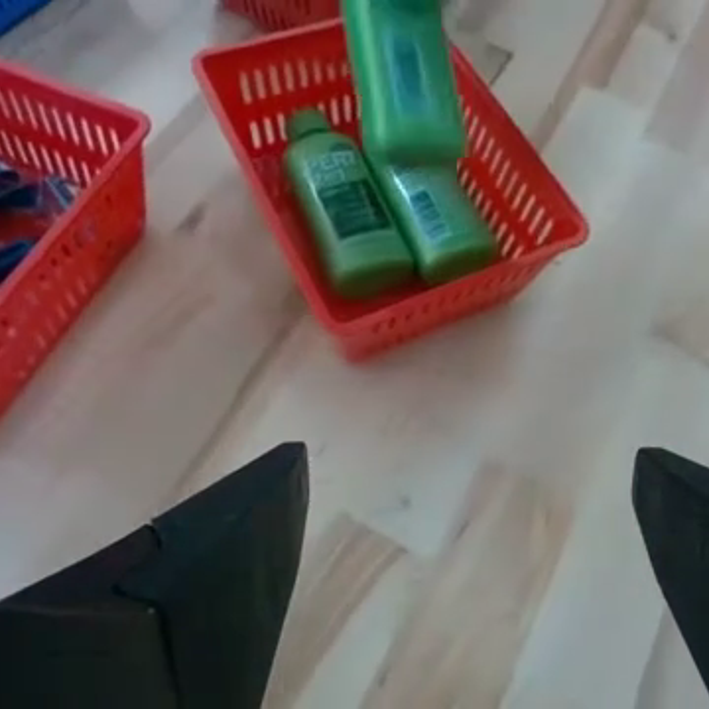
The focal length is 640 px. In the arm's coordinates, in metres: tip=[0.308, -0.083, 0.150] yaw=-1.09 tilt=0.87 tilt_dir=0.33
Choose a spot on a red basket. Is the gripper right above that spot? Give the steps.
Red basket: at (538, 197)
Where the gripper would land: (375, 602)
Gap right in the image ≈ 0.061 m
Gap up in the image ≈ 0.162 m
Image right, in the arm's axes = (cos(yaw), sin(yaw)) = (cos(-1.09), sin(-1.09)) = (0.462, -0.887)
Image up, in the arm's axes = (-sin(yaw), cos(yaw)) = (0.887, 0.462)
Move = gap right * image right + gap up * image up = 0.061 * (0.462, -0.887) + 0.162 * (0.887, 0.462) = (0.172, 0.021) m
Target = tip + move = (0.308, -0.083) + (0.172, 0.021) = (0.480, -0.062) m
Distance to move = sqrt(0.172^2 + 0.021^2) = 0.173 m
Lined up (within 0.02 m)? 0.173 >= 0.02, so no
